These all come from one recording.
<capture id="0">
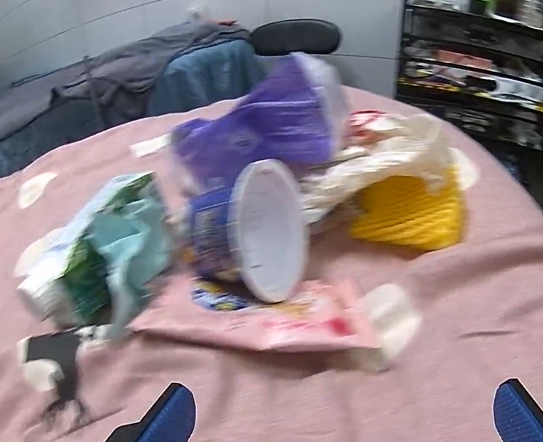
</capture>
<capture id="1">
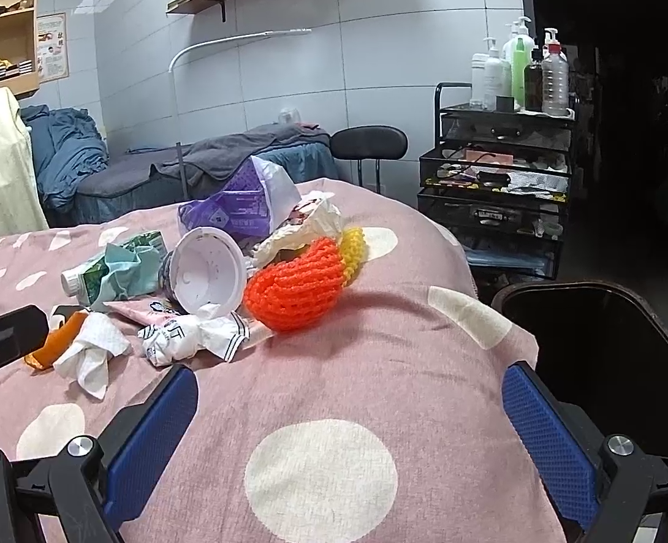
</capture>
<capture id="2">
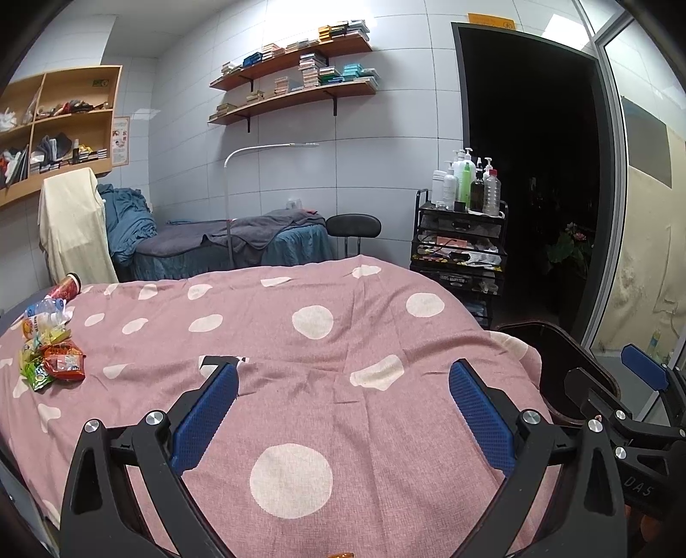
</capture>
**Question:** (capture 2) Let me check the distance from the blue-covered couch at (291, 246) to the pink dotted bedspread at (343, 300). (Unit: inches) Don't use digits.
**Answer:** Twenty-nine inches

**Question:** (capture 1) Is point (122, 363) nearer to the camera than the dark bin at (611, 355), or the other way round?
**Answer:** Point (122, 363)

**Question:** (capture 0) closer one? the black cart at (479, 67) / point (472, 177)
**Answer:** Point (472, 177)

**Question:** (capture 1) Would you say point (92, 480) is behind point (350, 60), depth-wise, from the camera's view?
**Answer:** No

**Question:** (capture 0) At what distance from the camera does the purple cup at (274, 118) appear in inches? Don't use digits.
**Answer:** Eleven inches

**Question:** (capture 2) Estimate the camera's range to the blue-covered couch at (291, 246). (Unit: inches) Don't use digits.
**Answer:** Forty-five inches

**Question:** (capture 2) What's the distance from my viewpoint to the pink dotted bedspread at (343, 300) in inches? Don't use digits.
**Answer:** Nineteen inches

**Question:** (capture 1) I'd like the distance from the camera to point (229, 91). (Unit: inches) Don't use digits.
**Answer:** Sixty-nine inches

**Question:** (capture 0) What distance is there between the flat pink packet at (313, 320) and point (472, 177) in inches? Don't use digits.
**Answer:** Eight inches

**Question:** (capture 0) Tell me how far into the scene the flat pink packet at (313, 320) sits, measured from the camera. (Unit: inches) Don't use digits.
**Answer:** Eight inches

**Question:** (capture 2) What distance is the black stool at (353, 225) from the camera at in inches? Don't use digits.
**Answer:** Fifty-seven inches

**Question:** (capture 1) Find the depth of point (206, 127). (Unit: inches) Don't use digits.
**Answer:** Seventy-seven inches

